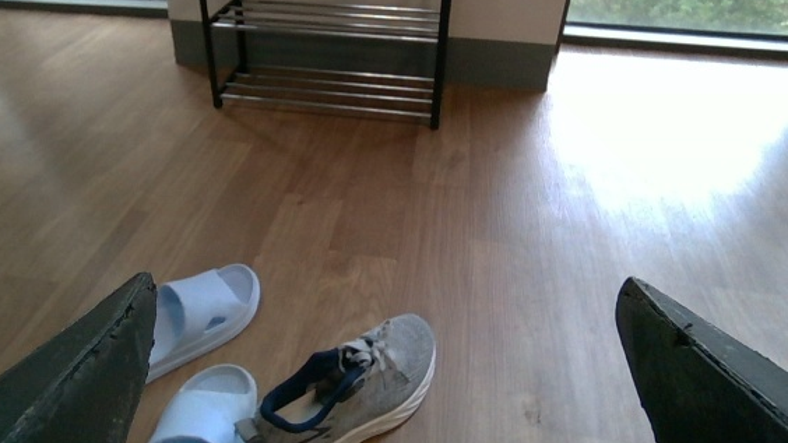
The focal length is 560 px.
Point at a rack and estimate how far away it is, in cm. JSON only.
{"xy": [407, 97], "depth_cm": 129.5}
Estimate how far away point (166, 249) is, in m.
0.844
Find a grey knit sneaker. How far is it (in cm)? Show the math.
Location: (358, 390)
Edges: (305, 364), (363, 439)
Size in pixels = √((363 - 305)² + (439 - 364)²) = 95 px
True size ≈ 9.4 cm
Distance = focal length × true size / size in pixels = 560 × 9.4 / 95 = 55.4 cm
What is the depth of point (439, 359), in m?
0.678
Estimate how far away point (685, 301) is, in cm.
75.5
